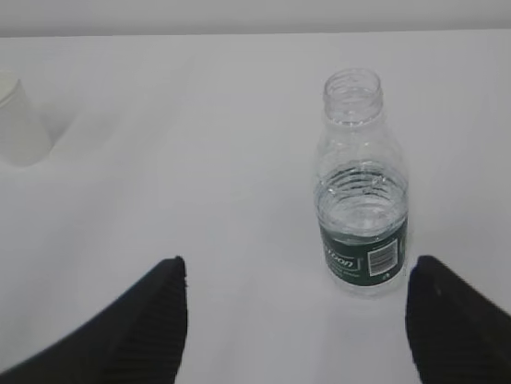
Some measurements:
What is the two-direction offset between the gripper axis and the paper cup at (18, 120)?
left 10.4 in and down 2.4 in
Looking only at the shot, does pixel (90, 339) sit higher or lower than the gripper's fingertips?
lower
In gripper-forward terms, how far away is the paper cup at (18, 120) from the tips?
around 13.5 in
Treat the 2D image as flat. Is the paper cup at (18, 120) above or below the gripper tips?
above
